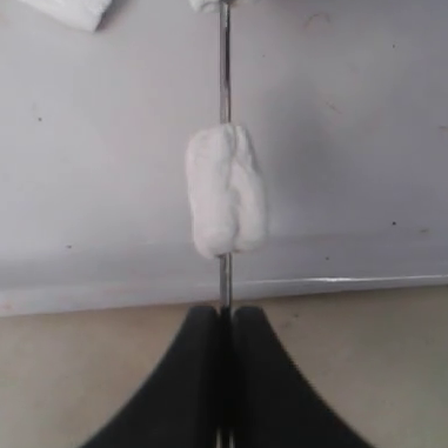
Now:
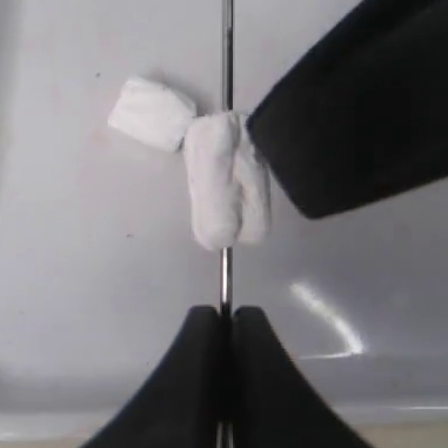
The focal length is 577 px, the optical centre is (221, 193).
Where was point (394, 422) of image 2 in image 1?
[331, 297]
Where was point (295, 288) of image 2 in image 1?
hidden
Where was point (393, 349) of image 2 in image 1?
[329, 226]
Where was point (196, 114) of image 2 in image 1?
out of view
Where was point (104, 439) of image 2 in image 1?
on the gripper
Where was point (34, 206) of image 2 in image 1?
out of view
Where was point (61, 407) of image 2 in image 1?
out of view
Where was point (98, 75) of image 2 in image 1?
out of view
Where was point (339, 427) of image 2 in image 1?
on the gripper
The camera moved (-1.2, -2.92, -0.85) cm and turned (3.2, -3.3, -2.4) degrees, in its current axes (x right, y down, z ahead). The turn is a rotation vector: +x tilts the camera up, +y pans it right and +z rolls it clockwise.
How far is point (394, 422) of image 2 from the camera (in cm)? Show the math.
Same point in image 1: (331, 297)
Lens distortion: small
Corrected for the turn = (331, 297) rotated by (-3.2, 3.3, 2.4) degrees = (362, 338)
Parallax in y = 338 - 422 = -84 px
Pixels from centre = 338 - 193 = 145 px
Depth = (focal length × move down - pixels from centre × move ahead) / parallax = (577 × (-2.92) - 145 × (-0.85)) / (-84) = (-1684.84 - (-123.25)) / (-84) = -1561.59 / (-84) = 18.6 cm
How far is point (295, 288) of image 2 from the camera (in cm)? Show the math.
Same point in image 1: hidden, so can't triangulate
Depth ≈ 19.5 cm
